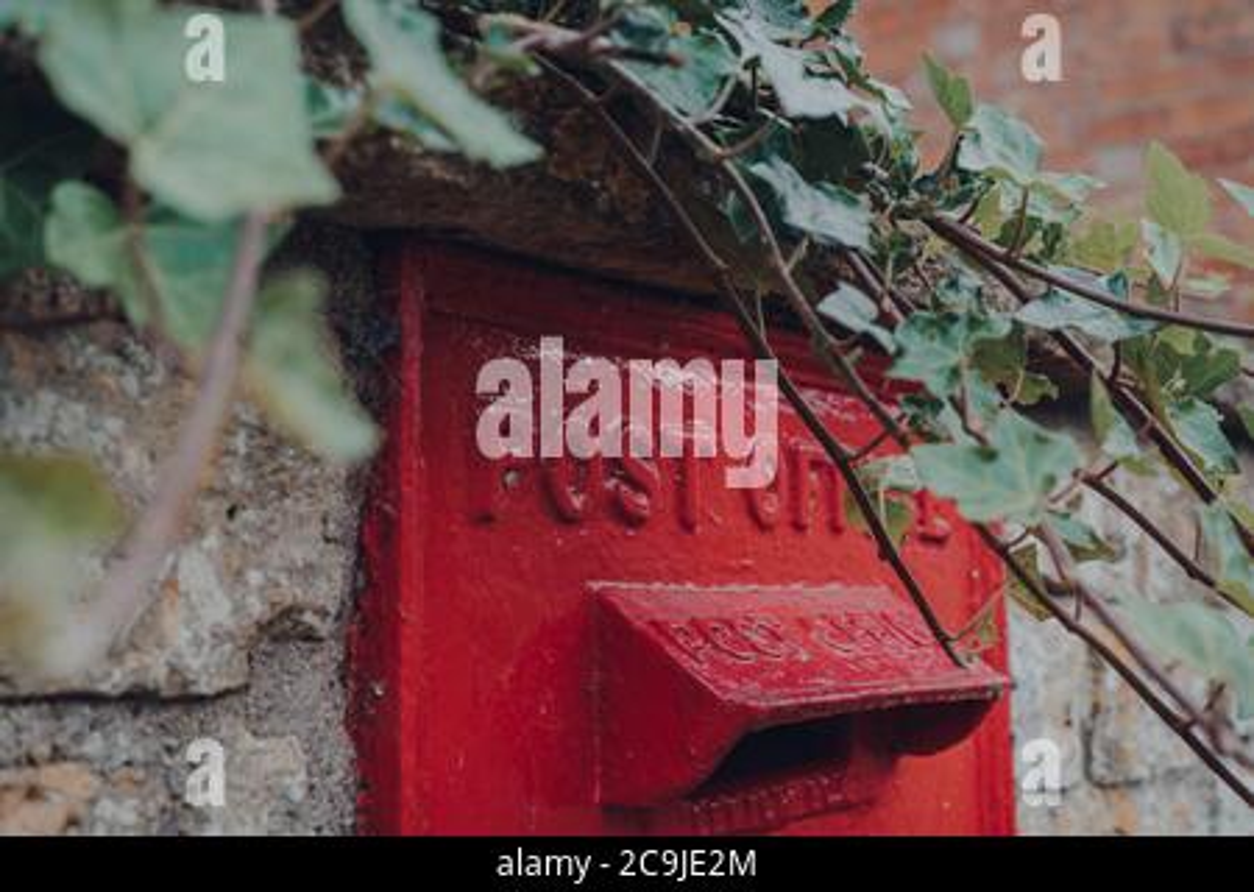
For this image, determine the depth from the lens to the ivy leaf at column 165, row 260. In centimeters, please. 68.4 cm
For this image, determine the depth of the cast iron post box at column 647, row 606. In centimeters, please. 99.9 cm
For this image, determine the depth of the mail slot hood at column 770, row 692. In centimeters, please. 94.7 cm
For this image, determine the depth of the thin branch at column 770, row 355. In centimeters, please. 91.9 cm
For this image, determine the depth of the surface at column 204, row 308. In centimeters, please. 67.7 cm
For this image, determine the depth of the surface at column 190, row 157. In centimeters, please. 65.4 cm
